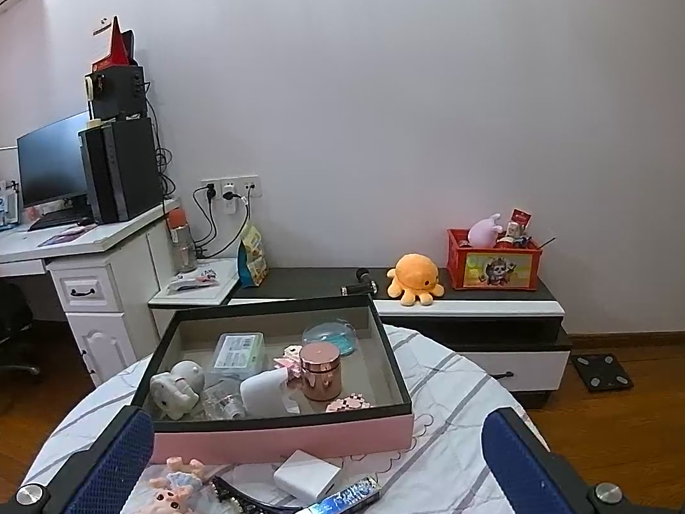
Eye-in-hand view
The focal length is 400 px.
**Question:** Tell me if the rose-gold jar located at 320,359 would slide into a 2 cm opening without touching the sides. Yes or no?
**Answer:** no

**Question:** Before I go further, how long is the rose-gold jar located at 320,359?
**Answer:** 6.7 cm

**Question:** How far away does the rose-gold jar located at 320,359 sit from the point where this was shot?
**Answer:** 42.0 cm

